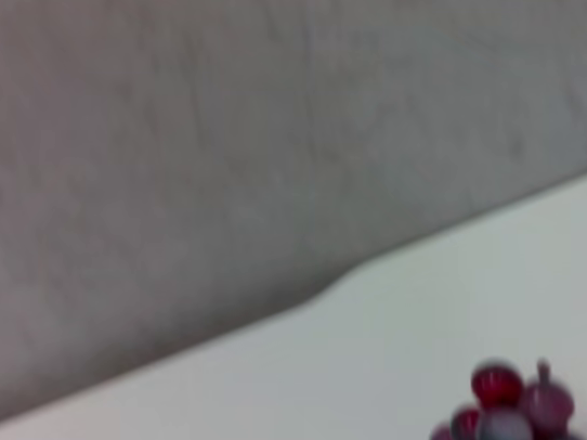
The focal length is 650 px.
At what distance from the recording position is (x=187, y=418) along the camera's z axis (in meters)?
0.407

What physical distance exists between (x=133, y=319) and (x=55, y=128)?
0.166 meters

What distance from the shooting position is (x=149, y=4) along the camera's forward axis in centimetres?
42.1

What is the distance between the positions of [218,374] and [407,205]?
0.596 feet

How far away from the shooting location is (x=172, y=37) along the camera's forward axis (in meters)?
0.430

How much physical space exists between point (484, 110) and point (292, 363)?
0.699 feet

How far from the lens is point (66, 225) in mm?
496

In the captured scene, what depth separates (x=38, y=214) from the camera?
1.612ft

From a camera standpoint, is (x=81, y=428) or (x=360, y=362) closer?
(x=360, y=362)

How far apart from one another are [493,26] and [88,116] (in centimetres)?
27.6

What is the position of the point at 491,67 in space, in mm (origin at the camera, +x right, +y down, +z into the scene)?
(130, -100, 432)

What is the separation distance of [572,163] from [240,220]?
0.241 metres

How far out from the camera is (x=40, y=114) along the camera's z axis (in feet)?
1.495

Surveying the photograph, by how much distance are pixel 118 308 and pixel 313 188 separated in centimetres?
18.8

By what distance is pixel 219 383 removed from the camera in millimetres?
424

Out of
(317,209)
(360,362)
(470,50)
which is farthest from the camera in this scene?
(317,209)

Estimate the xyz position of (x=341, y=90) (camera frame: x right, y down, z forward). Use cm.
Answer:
(3.3, -8.8, 44.4)

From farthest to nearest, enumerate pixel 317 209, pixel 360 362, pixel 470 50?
pixel 317 209 → pixel 470 50 → pixel 360 362

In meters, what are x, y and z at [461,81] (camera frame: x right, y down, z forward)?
(0.112, -0.092, 0.438)

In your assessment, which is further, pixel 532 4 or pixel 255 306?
pixel 255 306

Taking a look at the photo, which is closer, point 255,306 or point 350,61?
point 350,61

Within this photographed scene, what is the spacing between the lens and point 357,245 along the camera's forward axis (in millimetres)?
498

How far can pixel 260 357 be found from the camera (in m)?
0.426
